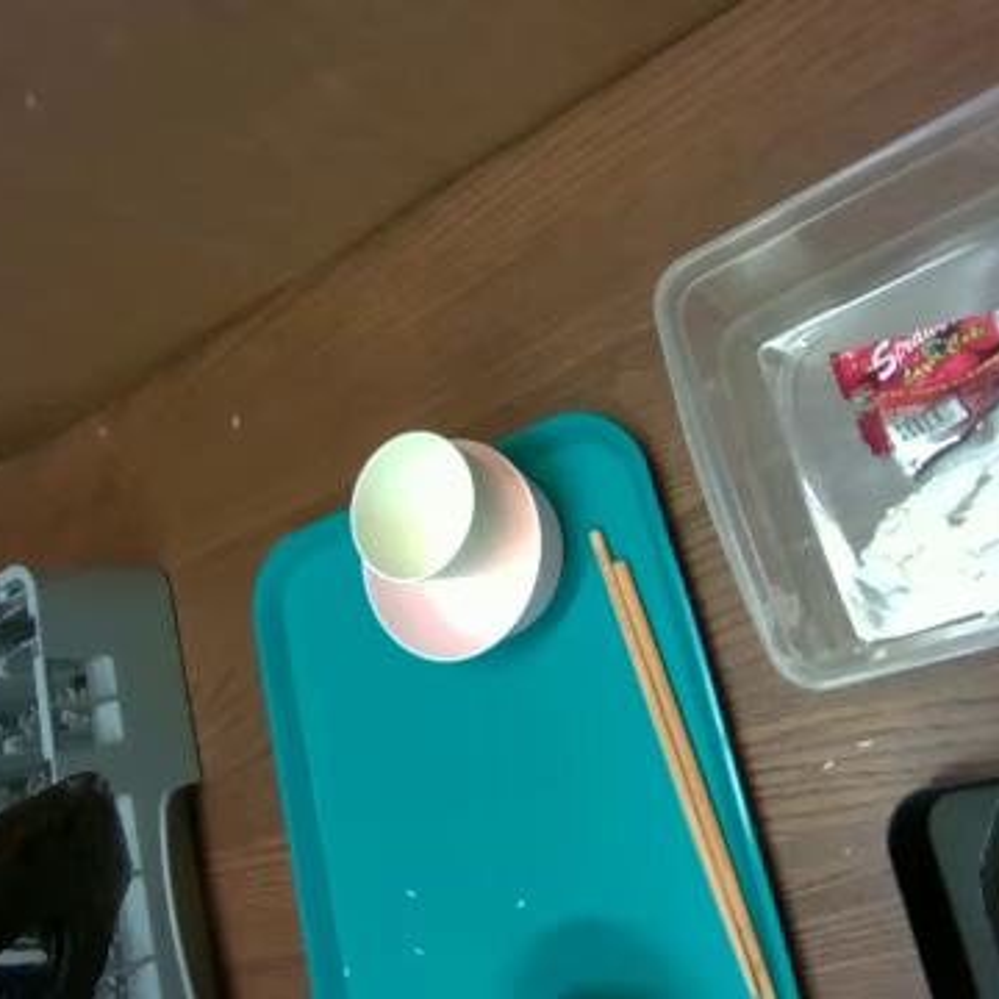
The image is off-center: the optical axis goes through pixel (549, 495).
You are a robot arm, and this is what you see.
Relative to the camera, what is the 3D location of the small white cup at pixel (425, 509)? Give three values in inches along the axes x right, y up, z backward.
(-2.5, -0.3, -17.9)

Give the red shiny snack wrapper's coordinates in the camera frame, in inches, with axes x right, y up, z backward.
(6.2, 1.9, -14.9)

